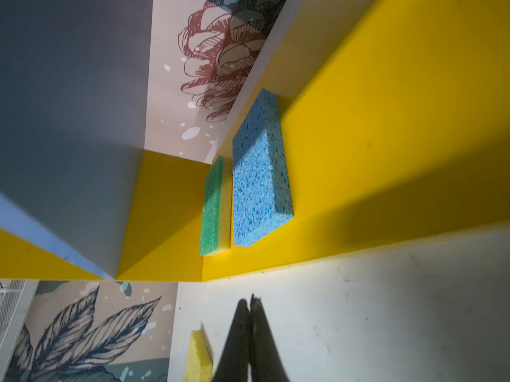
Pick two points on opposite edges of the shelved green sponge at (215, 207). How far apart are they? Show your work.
Actual span ≈ 11.8 cm
Edges: (214, 255), (217, 158)
Span in pixels = √((217 − 214)² + (255 − 158)²) = 97 px
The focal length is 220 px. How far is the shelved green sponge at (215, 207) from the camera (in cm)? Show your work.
Distance from the camera = focal length × actual span ÷ span in pixels = 220 × 11.8 ÷ 97 = 26.8 cm
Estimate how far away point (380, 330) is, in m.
0.099
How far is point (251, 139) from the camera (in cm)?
20.5
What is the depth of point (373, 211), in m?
0.099
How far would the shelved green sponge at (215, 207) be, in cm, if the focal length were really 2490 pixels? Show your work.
Distance from the camera = focal length × actual span ÷ span in pixels = 2490 × 11.8 ÷ 97 = 302.9 cm
